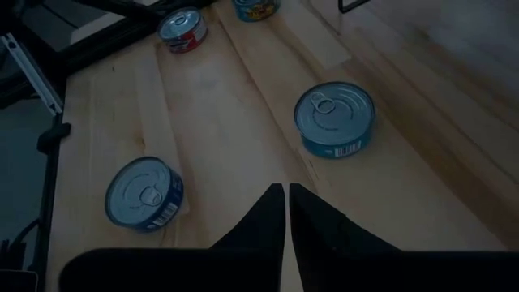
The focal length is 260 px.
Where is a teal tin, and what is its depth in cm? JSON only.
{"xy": [334, 118], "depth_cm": 28.5}
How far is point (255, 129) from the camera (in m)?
0.341
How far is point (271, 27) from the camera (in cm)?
44.3
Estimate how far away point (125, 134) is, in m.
0.403
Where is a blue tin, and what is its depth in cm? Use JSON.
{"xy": [147, 193], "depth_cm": 29.8}
